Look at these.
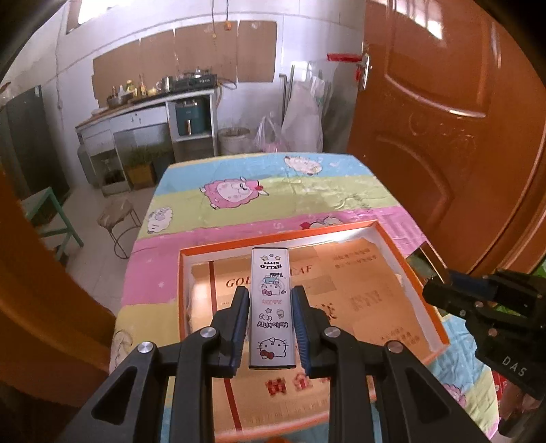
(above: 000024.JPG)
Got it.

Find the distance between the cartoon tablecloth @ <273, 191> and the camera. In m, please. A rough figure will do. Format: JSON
{"estimate_m": 0.40}
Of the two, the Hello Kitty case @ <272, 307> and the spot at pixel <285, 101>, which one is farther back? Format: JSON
{"estimate": "spot at pixel <285, 101>"}
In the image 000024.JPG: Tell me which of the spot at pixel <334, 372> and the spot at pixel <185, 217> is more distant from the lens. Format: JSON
{"estimate": "spot at pixel <185, 217>"}
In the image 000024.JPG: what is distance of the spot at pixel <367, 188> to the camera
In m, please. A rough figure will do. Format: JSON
{"estimate_m": 0.44}
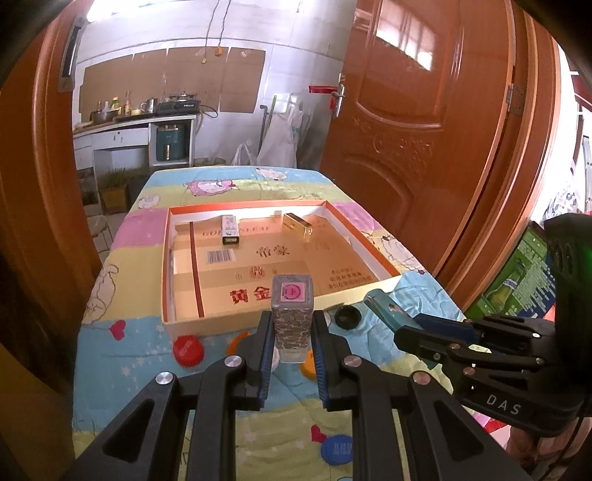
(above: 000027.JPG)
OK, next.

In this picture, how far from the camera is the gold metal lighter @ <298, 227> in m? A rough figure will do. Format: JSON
{"estimate_m": 0.37}
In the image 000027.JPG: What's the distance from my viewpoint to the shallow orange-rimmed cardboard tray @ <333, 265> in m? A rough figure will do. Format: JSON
{"estimate_m": 0.33}
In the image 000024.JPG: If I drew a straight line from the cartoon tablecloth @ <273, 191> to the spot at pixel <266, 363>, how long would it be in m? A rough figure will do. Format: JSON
{"estimate_m": 0.35}
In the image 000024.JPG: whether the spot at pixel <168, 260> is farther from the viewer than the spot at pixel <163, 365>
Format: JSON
{"estimate": true}
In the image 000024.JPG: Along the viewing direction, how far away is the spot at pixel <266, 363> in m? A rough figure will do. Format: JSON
{"estimate_m": 0.09}
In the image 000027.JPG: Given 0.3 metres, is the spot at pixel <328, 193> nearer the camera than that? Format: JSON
{"estimate": false}
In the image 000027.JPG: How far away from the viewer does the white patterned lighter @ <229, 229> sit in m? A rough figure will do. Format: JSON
{"estimate_m": 0.33}
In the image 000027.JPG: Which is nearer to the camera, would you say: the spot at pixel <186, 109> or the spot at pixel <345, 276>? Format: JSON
{"estimate": "spot at pixel <345, 276>"}
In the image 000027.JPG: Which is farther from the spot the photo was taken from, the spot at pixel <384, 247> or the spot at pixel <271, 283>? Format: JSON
{"estimate": "spot at pixel <384, 247>"}
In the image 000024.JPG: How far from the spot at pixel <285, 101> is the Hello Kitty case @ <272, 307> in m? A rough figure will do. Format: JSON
{"estimate_m": 1.98}
